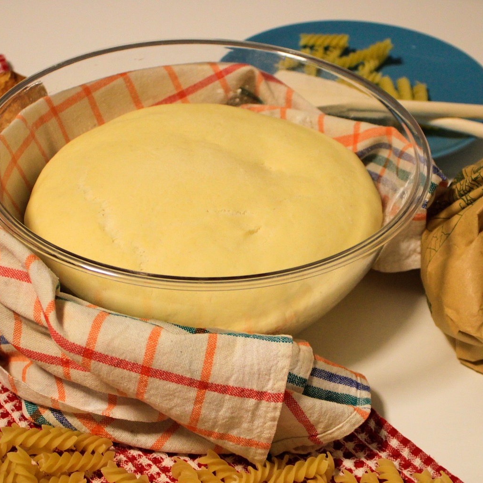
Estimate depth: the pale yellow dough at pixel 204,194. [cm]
I'd estimate 53 cm.
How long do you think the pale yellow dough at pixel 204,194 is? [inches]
I make the pale yellow dough at pixel 204,194 about 7 in.
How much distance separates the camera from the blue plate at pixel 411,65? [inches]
Roughly 31 in.
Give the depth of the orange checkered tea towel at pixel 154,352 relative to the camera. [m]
Roughly 0.47 m from the viewpoint.
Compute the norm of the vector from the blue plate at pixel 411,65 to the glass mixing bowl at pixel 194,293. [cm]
They're about 38 cm apart.
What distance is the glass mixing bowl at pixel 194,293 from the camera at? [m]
That's 0.49 m.
